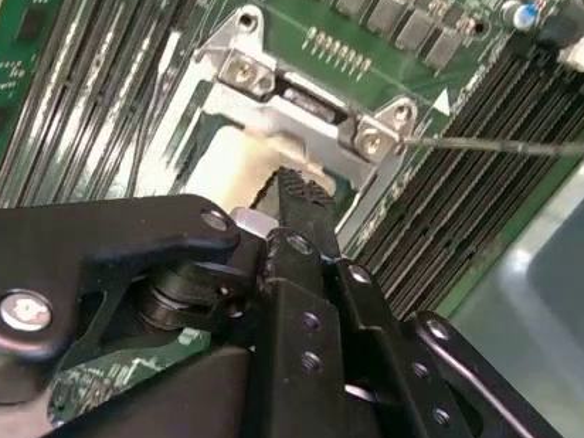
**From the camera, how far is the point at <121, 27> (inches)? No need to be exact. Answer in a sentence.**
From the lens, the point at <121, 27> is about 6 inches away.

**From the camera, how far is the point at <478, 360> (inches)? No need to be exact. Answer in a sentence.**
The point at <478, 360> sits 5 inches from the camera.

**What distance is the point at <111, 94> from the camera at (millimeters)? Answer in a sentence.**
From the lens, the point at <111, 94> is about 170 millimeters away.

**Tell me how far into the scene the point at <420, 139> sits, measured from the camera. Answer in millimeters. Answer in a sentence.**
The camera is separated from the point at <420, 139> by 179 millimeters.

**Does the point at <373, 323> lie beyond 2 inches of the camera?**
yes

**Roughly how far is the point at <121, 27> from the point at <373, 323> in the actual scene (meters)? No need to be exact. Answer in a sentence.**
Between the point at <121, 27> and the point at <373, 323>, the distance is 0.11 meters.

